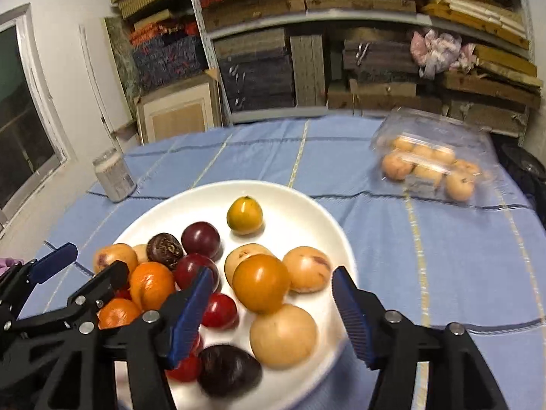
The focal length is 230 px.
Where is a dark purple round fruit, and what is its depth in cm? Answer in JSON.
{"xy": [200, 237], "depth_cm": 20.6}
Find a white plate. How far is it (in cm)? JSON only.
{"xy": [294, 220], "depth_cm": 23.0}
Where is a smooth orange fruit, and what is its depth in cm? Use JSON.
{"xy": [152, 280], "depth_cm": 16.4}
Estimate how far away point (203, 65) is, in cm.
111.2
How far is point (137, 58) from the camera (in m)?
1.125
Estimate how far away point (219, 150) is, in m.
0.434
